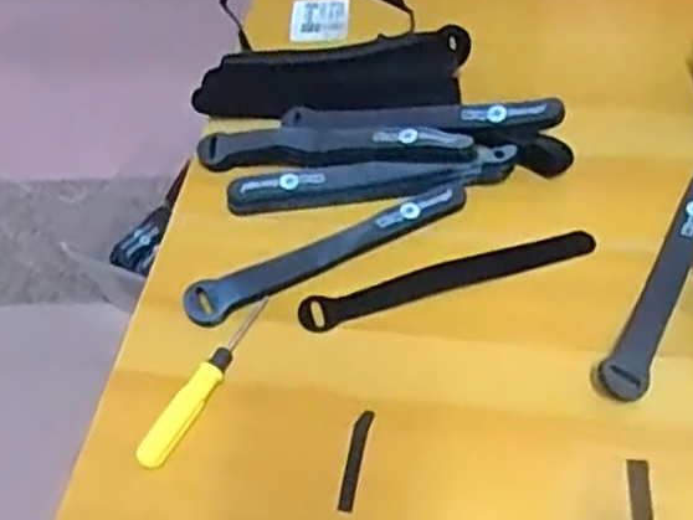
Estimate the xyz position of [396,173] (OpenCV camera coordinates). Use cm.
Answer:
(3.5, -6.0, 58.3)

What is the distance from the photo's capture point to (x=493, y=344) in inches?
20.31

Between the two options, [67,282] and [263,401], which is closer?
[263,401]

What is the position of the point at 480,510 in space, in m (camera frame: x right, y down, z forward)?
(0.071, 0.133, 0.444)

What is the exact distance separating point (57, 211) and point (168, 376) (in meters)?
0.878

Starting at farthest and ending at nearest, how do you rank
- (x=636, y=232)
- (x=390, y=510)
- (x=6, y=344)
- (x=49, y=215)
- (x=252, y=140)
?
1. (x=49, y=215)
2. (x=6, y=344)
3. (x=252, y=140)
4. (x=636, y=232)
5. (x=390, y=510)

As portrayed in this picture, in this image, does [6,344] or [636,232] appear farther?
[6,344]

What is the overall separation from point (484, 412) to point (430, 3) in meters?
0.381

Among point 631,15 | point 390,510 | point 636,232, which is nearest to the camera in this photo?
point 390,510

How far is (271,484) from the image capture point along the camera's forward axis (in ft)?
1.528

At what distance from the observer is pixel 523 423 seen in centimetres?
47.8

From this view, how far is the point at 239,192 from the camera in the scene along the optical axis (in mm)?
579

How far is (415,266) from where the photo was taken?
54.9cm

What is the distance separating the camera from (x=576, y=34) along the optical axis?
692 mm

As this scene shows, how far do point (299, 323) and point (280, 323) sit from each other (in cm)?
1.2

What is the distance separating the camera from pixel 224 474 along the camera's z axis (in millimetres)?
469

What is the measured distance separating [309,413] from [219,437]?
2.11 inches

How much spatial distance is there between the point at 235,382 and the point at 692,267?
0.965 feet

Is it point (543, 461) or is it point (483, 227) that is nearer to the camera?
point (543, 461)

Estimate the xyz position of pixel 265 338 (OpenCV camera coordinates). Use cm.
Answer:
(-5.0, 4.8, 52.1)

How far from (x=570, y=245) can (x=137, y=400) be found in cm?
29.1

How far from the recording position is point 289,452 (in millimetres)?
477

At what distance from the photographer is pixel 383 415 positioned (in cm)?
48.8
